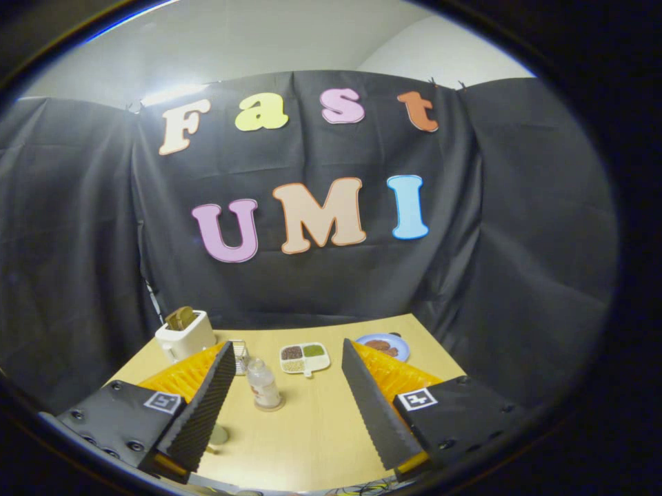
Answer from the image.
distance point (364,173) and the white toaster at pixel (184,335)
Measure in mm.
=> 927 millimetres
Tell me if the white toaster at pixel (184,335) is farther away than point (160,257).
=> no
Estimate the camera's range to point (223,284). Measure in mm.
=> 937 millimetres
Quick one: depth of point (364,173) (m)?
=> 0.867 metres
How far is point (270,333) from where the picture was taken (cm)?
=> 79.7 centimetres
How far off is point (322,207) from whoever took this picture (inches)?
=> 34.7 inches
